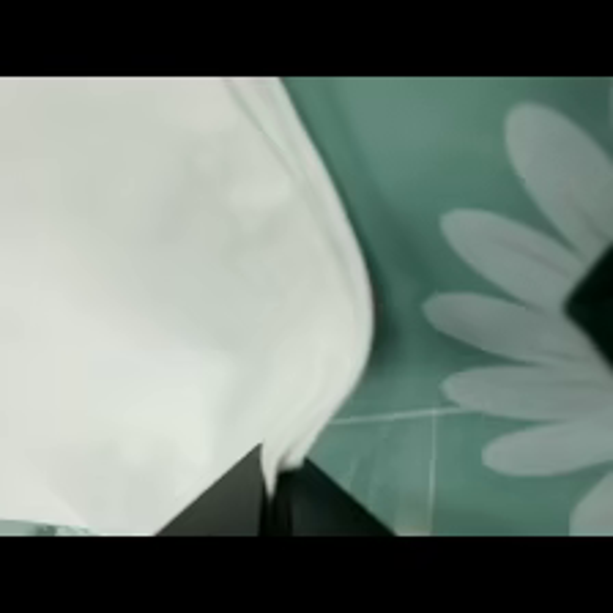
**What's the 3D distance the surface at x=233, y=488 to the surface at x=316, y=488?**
20 millimetres

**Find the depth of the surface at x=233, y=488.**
155 millimetres

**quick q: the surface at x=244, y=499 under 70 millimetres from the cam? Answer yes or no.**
No

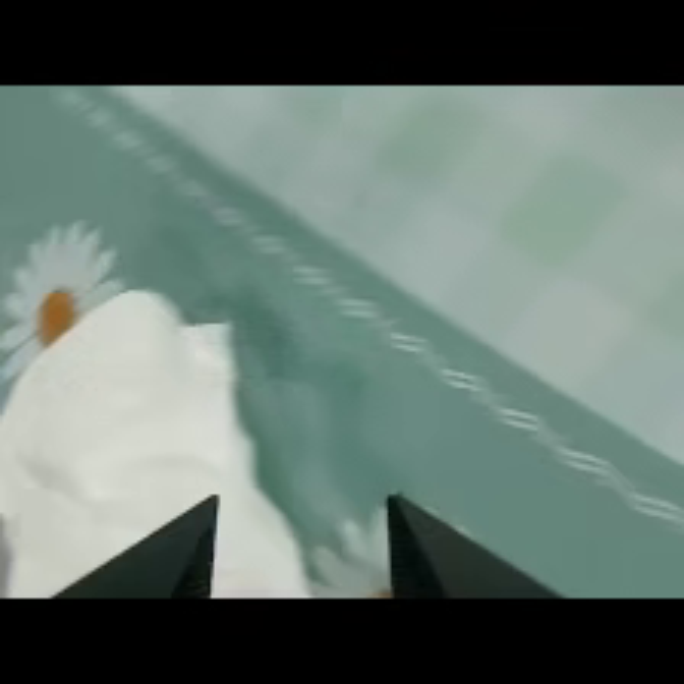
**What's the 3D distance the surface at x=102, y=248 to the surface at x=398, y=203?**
209 millimetres

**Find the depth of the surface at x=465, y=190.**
324 millimetres

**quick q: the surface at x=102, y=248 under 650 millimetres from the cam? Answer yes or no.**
Yes

